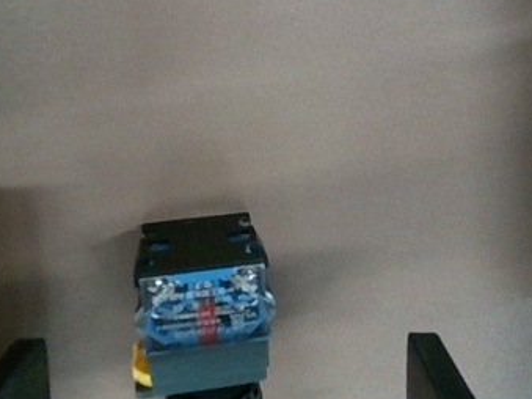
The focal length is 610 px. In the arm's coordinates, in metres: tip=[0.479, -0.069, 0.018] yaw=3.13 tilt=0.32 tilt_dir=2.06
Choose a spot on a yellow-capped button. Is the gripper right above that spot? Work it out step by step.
Yellow-capped button: pixel (206, 338)
Going straight down, the gripper lands at: (231, 344)
Error right in the image ~ -0.007 m
Error up in the image ~ 0.003 m
Image right, in the arm's axes = (cos(yaw), sin(yaw)) = (cos(3.13), sin(3.13)) = (-1.000, 0.012)
Image up, in the arm's axes = (-sin(yaw), cos(yaw)) = (-0.012, -1.000)
Move = error right * image right + error up * image up = -0.007 * (-1.000, 0.012) + 0.003 * (-0.012, -1.000) = (0.007, -0.003) m
New position = tip + move = (0.479, -0.069) + (0.007, -0.003) = (0.486, -0.072) m
Distance to move = sqrt(0.007**2 + (-0.003)**2) = 0.008 m
Lined up (within 0.02 m)? 0.008 < 0.02, so yes
